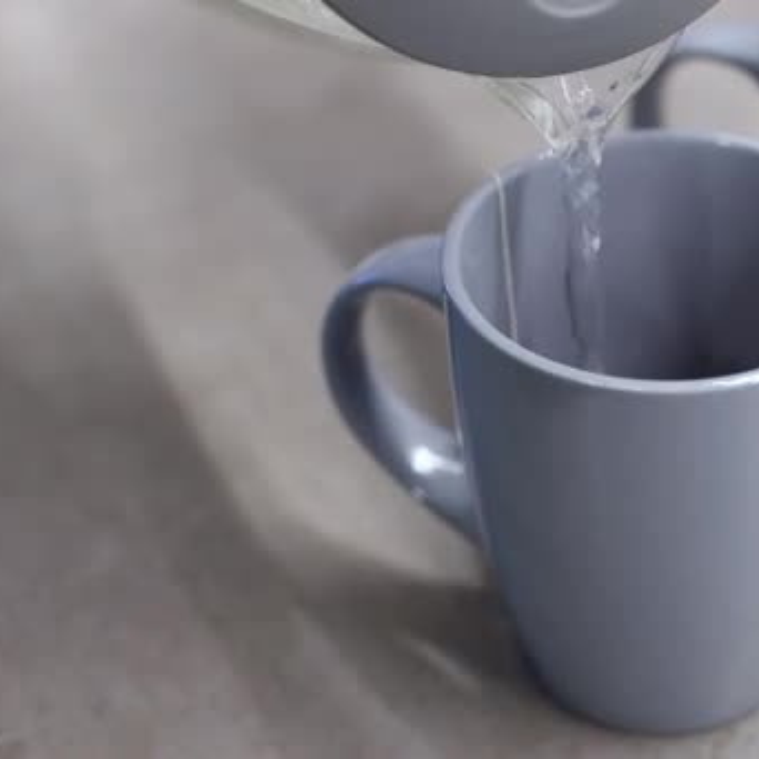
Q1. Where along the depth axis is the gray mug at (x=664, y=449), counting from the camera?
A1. Roughly 46.3cm

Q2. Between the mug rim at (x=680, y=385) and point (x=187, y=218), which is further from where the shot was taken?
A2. Point (x=187, y=218)

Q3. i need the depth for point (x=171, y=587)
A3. Roughly 55.1cm

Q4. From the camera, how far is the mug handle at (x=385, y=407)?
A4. Roughly 53.5cm

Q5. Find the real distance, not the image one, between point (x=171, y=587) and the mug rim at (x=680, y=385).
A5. Roughly 15.3cm

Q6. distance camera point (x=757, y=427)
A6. Roughly 46.3cm

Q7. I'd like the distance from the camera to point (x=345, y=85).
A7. Roughly 70.7cm

